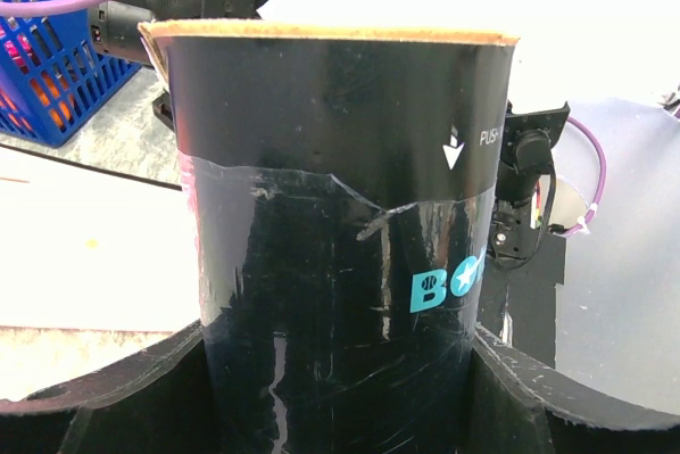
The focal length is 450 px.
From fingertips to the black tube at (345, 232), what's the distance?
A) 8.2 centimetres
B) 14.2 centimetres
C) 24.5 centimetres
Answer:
A
